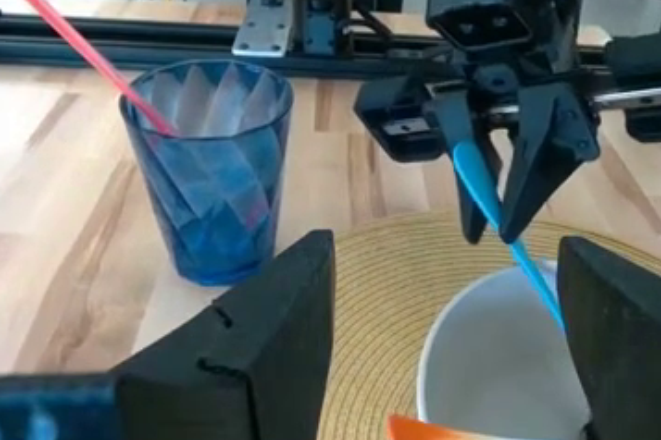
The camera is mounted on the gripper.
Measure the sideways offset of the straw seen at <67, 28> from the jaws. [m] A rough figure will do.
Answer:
0.17 m to the left
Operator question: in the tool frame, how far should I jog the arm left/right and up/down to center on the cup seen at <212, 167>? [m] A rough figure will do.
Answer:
0.11 m to the left; 0.05 m down
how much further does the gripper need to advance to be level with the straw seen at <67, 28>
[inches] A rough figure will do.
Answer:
7 in
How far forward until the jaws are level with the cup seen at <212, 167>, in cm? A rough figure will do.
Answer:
18 cm
